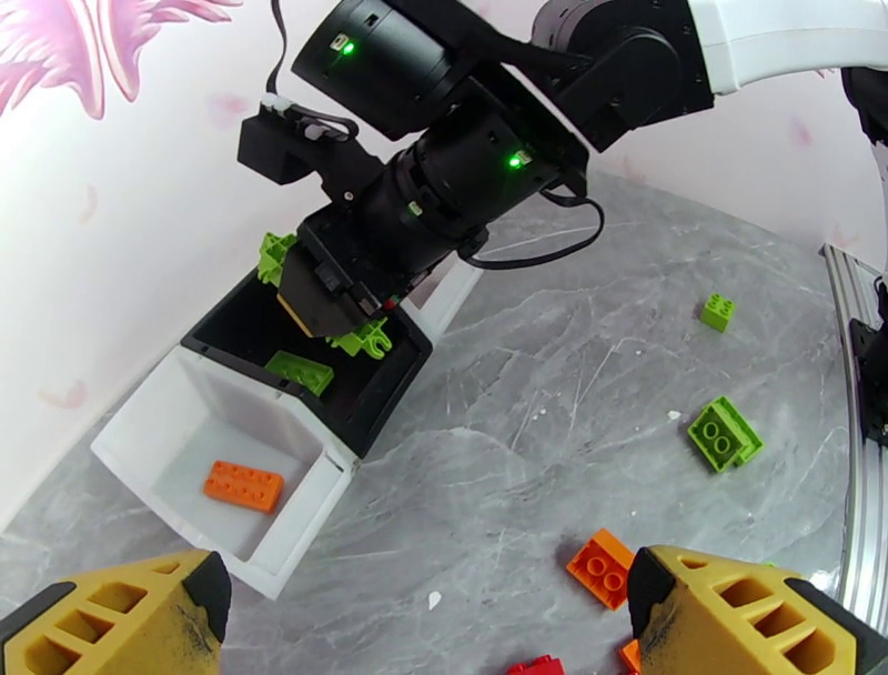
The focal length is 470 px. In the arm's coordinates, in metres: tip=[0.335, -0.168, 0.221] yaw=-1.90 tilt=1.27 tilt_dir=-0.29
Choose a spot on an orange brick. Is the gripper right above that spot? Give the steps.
Orange brick: at (627, 657)
Spot straight below the gripper: (464, 668)
Gap right in the picture ≈ 0.104 m
Gap up in the picture ≈ -0.008 m (measured in the arm's xy plane; from this camera angle, the point appears above the landing spot)
Picture right, in the arm's axes = (cos(yaw), sin(yaw)) = (cos(-1.90), sin(-1.90)) = (-0.323, -0.946)
Picture up, in the arm's axes = (-sin(yaw), cos(yaw)) = (0.946, -0.323)
Move = gap right · picture right + gap up · picture up = 0.104 · (-0.323, -0.946) + (-0.008) · (0.946, -0.323) = (-0.041, -0.096) m
New position = tip + move = (0.335, -0.168) + (-0.041, -0.096) = (0.294, -0.264) m
Distance to move = √((-0.041)² + (-0.096)²) = 0.104 m
Lined up (within 0.02 m)? 0.104 ≥ 0.02, so no
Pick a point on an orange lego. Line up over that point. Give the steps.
Orange lego: at (242, 486)
Spot straight below the gripper: (464, 668)
Gap right in the picture ≈ -0.168 m
Gap up in the picture ≈ 0.130 m
Picture right, in the arm's axes = (cos(yaw), sin(yaw)) = (cos(-1.90), sin(-1.90)) = (-0.323, -0.946)
Picture up, in the arm's axes = (-sin(yaw), cos(yaw)) = (0.946, -0.323)
Move = gap right · picture right + gap up · picture up = -0.168 · (-0.323, -0.946) + 0.130 · (0.946, -0.323) = (0.177, 0.117) m
New position = tip + move = (0.335, -0.168) + (0.177, 0.117) = (0.512, -0.051) m
Distance to move = √(0.177² + 0.117²) = 0.212 m
Already lined up (within 0.02 m)? 0.212 ≥ 0.02, so no
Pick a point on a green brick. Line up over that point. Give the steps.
Green brick: at (726, 439)
Spot straight below the gripper: (464, 668)
Gap right in the picture ≈ 0.218 m
Gap up in the picture ≈ 0.140 m
Picture right, in the arm's axes = (cos(yaw), sin(yaw)) = (cos(-1.90), sin(-1.90)) = (-0.323, -0.946)
Picture up, in the arm's axes = (-sin(yaw), cos(yaw)) = (0.946, -0.323)
Move = gap right · picture right + gap up · picture up = 0.218 · (-0.323, -0.946) + 0.140 · (0.946, -0.323) = (0.062, -0.251) m
New position = tip + move = (0.335, -0.168) + (0.062, -0.251) = (0.397, -0.419) m
Distance to move = √(0.062² + (-0.251)²) = 0.259 m
Already lined up (within 0.02 m)? 0.259 ≥ 0.02, so no
